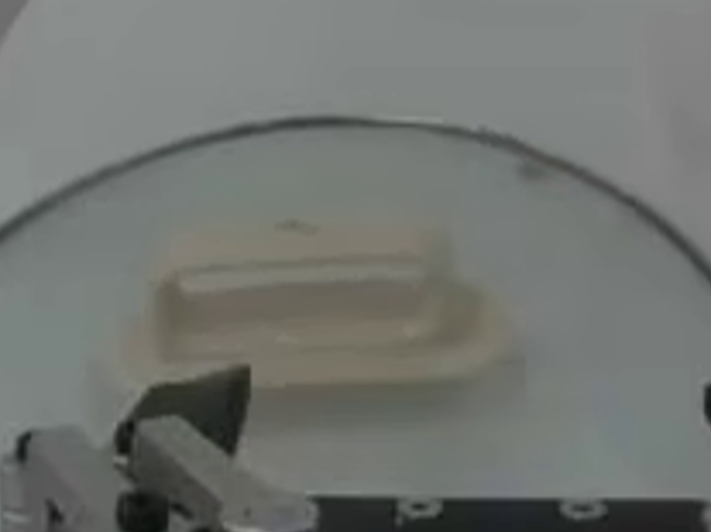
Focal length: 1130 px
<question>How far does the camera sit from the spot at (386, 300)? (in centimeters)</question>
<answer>31.8 centimeters</answer>
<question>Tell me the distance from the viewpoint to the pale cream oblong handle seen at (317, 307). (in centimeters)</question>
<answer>31.9 centimeters</answer>
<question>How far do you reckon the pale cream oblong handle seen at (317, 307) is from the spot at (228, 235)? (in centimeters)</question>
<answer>3.2 centimeters</answer>
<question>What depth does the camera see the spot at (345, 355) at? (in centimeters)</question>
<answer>32.1 centimeters</answer>
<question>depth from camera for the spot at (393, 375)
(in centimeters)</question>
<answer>32.0 centimeters</answer>
